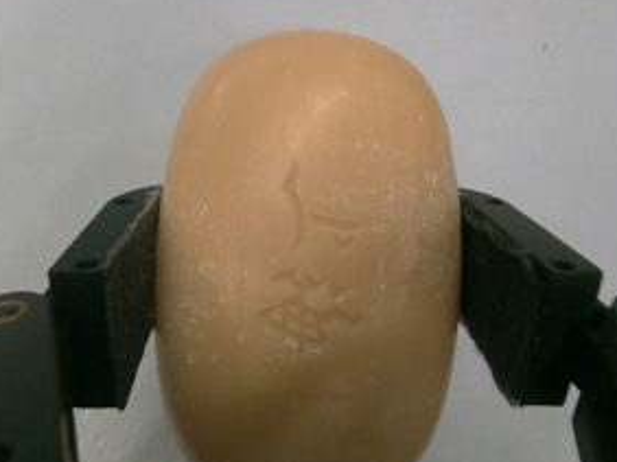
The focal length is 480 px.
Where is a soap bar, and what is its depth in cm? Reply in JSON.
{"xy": [307, 296], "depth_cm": 8.0}
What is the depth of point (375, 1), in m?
0.16
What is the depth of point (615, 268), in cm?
15.1
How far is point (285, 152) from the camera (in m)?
0.08
